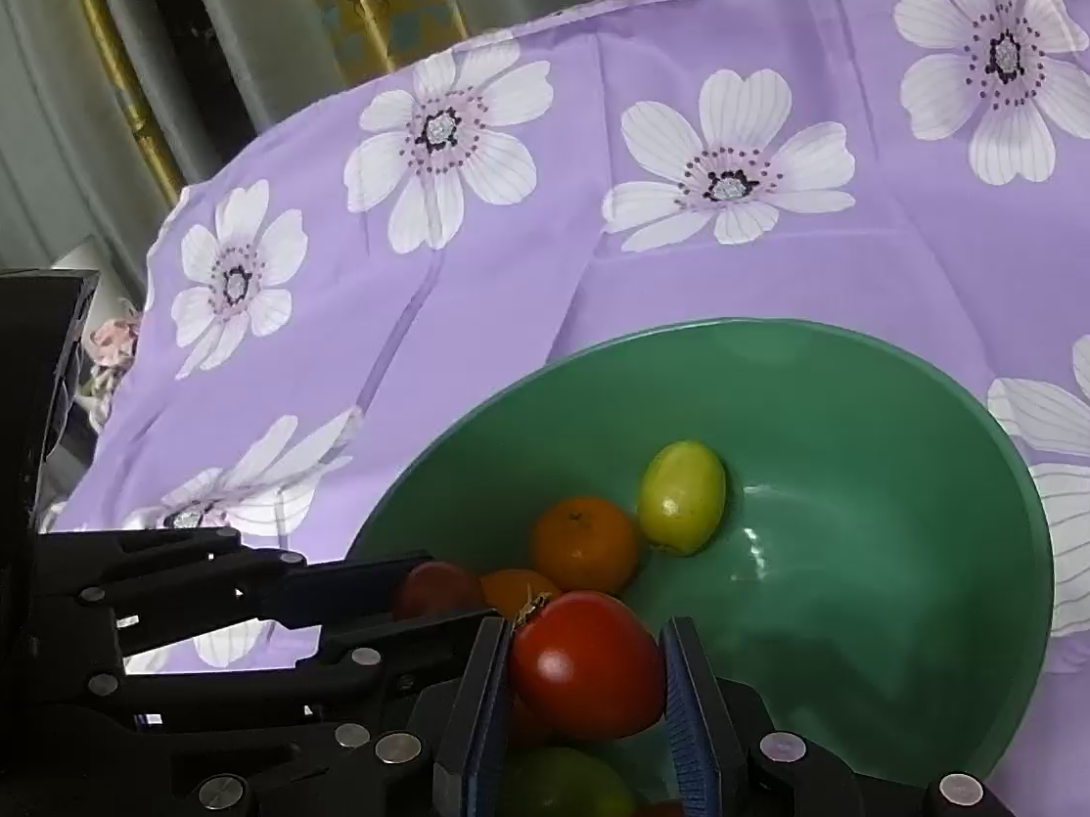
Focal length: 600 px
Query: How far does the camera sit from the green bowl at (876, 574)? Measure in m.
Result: 0.199 m.
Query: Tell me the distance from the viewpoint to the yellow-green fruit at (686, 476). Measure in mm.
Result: 232 mm.
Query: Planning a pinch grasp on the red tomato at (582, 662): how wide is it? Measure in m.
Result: 0.028 m.
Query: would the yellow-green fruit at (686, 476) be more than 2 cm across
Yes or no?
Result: Yes.
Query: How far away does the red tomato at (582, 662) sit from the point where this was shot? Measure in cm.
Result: 10.2 cm.
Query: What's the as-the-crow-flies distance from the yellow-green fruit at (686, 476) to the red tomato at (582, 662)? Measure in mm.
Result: 139 mm.
